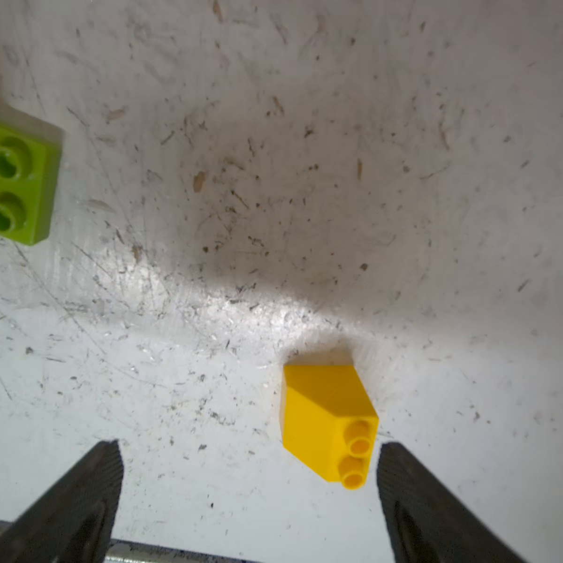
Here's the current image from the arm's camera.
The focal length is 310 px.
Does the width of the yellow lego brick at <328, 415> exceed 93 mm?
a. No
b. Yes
a
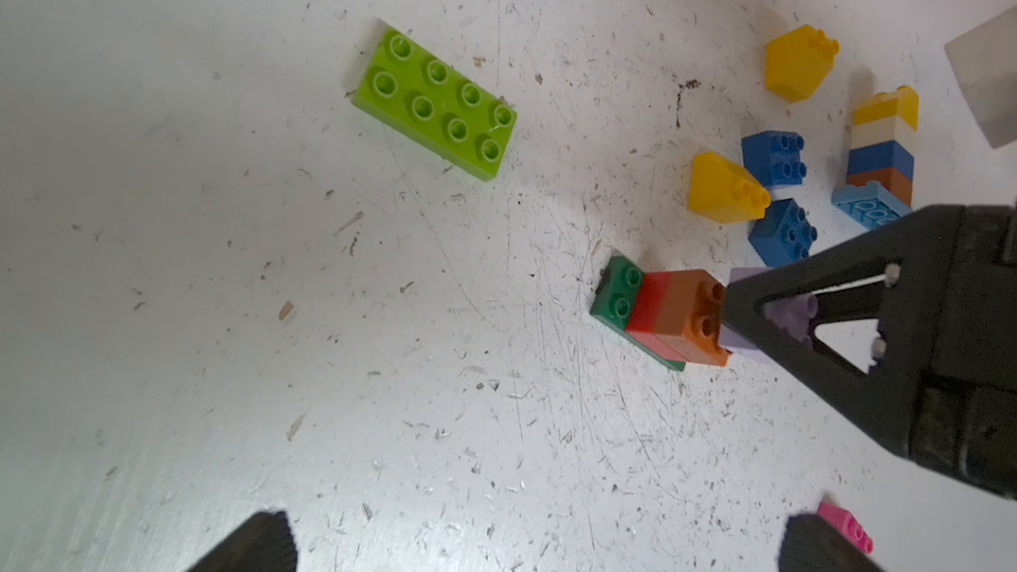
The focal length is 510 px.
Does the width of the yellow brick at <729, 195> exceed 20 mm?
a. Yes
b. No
a
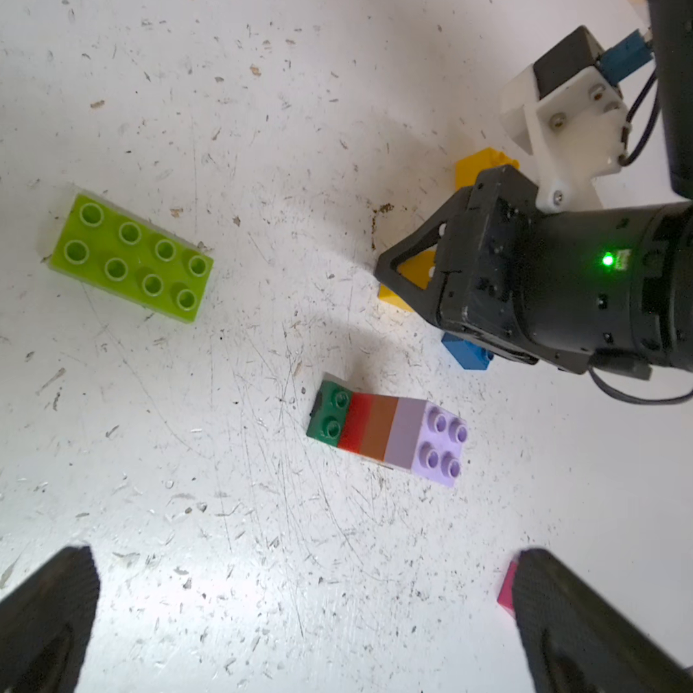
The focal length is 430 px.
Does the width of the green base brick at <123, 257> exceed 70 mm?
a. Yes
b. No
b
